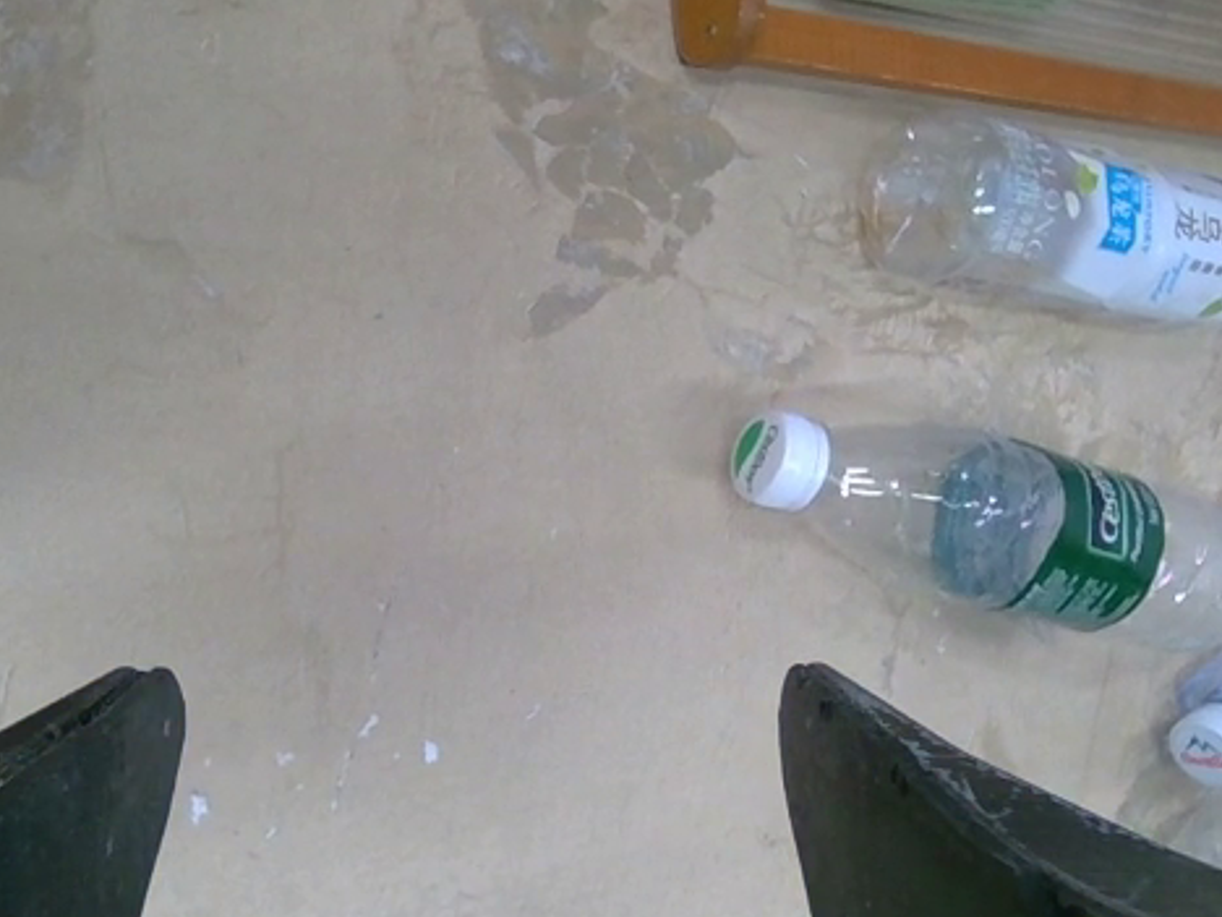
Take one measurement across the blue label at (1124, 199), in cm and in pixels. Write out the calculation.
True size ≈ 3.2 cm
Opposite edges: (1122, 252), (1126, 168)
Size in the image = √((1126 − 1122)² + (252 − 168)²) = 84 px
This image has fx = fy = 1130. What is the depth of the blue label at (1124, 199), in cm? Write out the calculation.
Distance = focal length × true size / size in the image = 1130 × 3.2 / 84 = 43.0 cm
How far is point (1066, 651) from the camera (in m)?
0.475
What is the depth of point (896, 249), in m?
0.429
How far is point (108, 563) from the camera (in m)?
0.315
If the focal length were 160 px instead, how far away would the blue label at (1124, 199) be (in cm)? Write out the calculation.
Distance = focal length × true size / size in the image = 160 × 3.2 / 84 = 6.1 cm
